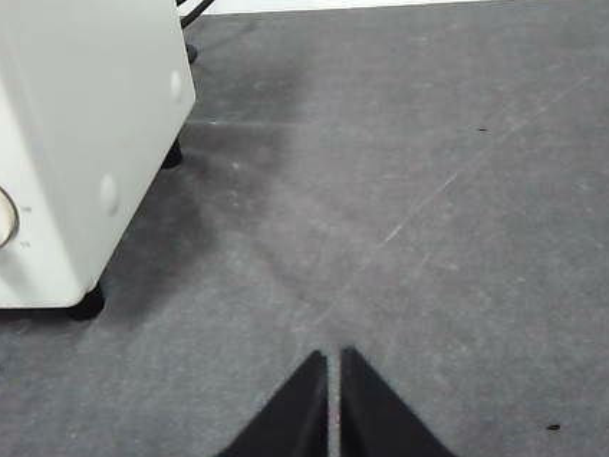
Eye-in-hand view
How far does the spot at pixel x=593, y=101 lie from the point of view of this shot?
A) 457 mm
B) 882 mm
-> A)
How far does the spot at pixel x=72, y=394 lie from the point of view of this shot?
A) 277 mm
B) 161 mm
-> A)
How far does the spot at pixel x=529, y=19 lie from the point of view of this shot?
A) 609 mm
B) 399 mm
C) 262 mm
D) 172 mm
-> A)
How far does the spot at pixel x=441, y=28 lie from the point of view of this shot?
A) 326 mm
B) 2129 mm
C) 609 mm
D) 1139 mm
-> C)
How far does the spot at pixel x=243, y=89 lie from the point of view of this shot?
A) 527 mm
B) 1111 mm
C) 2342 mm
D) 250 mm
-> A)
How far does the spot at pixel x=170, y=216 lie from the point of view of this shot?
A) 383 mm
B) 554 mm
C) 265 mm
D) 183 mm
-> A)
